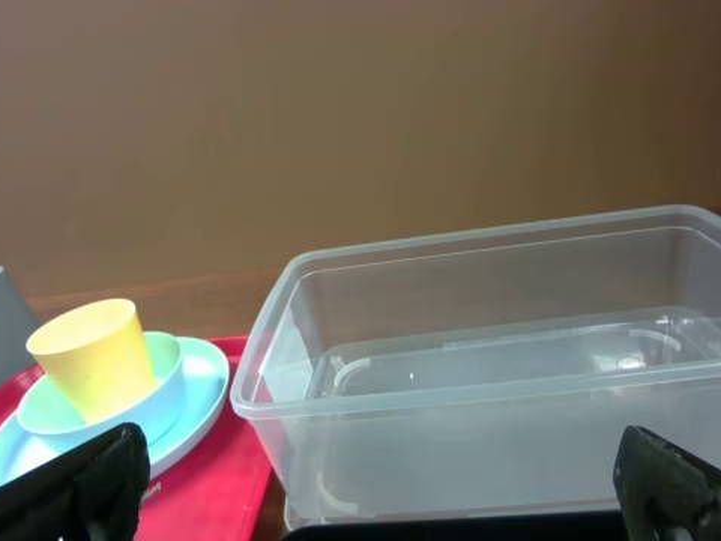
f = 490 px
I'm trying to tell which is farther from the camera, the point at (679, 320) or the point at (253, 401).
point at (679, 320)
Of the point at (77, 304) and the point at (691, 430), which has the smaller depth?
point at (691, 430)
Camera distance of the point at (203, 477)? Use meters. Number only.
0.334
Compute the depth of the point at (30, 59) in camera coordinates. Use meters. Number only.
0.558
